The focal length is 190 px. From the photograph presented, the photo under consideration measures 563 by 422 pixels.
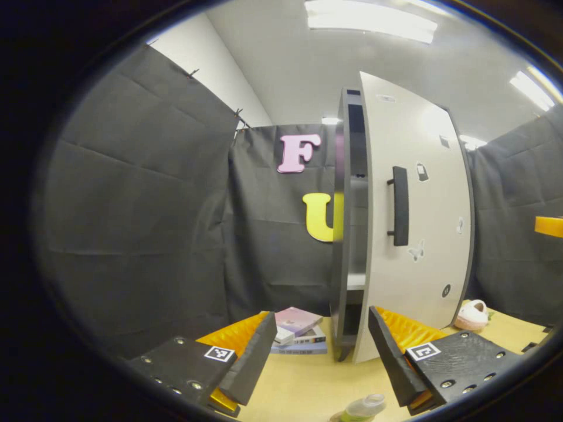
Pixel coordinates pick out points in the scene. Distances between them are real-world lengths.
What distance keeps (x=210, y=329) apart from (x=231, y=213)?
83.5cm

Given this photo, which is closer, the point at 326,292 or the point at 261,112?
the point at 326,292

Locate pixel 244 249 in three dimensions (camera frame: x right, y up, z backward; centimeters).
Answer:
(-22.7, -26.3, -109.7)

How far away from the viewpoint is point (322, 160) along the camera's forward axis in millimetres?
1221

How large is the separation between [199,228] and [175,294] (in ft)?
1.44

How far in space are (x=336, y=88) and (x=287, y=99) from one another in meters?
0.87

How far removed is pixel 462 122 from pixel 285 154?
271.4cm

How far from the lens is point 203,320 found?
81.1 cm

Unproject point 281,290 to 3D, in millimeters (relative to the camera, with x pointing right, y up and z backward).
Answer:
(-15, -517, -993)

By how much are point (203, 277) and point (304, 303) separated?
59.3cm

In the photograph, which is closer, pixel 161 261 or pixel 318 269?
pixel 161 261

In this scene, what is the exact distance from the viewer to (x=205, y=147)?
1080 mm

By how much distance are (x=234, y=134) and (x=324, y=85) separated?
1.90m

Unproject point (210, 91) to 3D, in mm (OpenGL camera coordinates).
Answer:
(-575, 970, -1028)

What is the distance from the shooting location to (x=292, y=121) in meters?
3.32

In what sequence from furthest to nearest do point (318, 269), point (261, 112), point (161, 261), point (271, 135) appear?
1. point (261, 112)
2. point (271, 135)
3. point (318, 269)
4. point (161, 261)

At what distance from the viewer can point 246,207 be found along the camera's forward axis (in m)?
1.18

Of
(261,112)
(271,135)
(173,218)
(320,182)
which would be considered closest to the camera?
(173,218)

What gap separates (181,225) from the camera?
872 mm

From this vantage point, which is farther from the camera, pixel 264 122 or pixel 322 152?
pixel 264 122

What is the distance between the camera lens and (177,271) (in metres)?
0.79

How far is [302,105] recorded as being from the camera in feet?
9.16

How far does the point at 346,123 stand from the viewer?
1.487 feet
